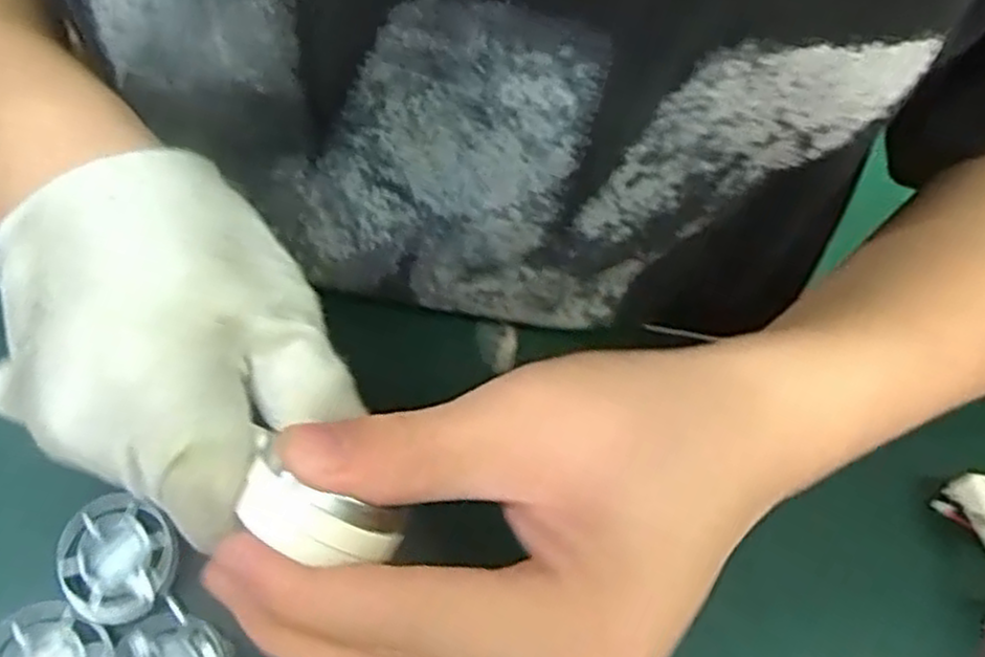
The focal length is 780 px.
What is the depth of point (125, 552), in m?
0.258
